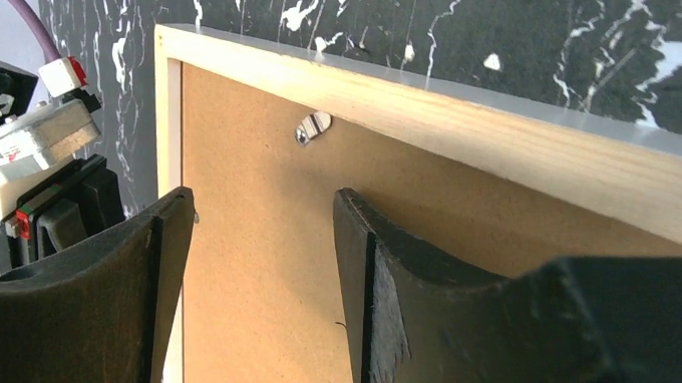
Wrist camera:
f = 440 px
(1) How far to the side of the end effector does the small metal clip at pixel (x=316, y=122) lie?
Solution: right by 2.0 cm
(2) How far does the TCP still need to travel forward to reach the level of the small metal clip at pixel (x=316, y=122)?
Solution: approx. 2.5 cm
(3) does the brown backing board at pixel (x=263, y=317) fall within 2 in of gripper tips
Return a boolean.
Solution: false
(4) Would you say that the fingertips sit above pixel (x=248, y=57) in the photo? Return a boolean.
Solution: false
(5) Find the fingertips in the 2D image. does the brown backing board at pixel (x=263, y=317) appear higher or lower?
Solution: lower
